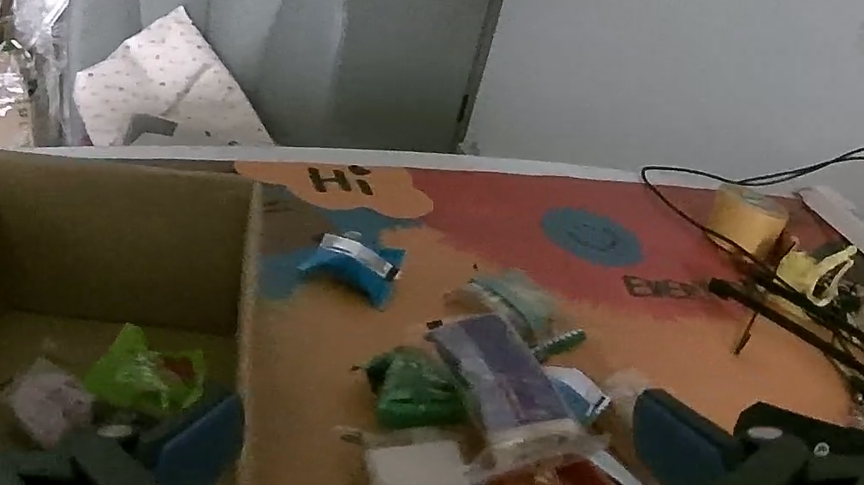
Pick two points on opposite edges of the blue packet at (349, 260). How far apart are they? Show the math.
Real size ≈ 5.5 cm
Endpoints: (318, 246), (394, 280)
Size in pixels = √((394 - 318)² + (280 - 246)²) = 83 px
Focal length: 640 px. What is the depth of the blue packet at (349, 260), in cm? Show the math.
Depth = focal length × real size / size in pixels = 640 × 5.5 / 83 = 42.4 cm
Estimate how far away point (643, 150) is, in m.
1.36
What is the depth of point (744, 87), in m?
1.07
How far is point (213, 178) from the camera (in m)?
0.29
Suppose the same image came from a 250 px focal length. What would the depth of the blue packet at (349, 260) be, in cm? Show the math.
Depth = focal length × real size / size in pixels = 250 × 5.5 / 83 = 16.6 cm
